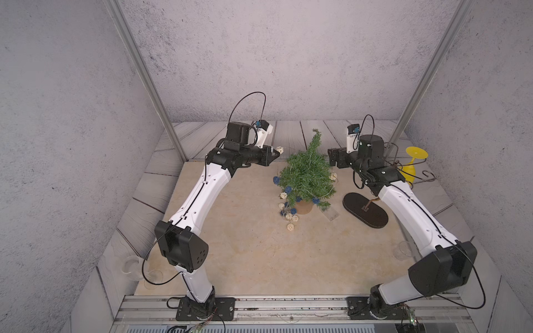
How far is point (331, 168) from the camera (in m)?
0.802
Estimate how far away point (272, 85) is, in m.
0.945
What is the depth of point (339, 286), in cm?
79.7
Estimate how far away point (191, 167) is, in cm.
122.3
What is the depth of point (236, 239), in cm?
92.2
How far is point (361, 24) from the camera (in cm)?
77.2
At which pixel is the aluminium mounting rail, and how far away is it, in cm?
(252, 312), 74.3 cm
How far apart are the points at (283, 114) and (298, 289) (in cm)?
78.5
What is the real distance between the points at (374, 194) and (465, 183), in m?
0.440
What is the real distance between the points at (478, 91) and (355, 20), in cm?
47.7
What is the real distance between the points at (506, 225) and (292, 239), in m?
0.687
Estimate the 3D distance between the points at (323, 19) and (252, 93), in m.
0.450
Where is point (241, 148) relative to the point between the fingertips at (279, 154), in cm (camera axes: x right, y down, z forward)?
-12.1, -0.6, -12.3
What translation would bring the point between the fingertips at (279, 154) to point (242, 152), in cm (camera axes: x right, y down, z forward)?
-11.6, 0.7, -13.0
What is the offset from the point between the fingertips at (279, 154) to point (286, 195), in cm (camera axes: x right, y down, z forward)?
3.2, 16.5, 12.3
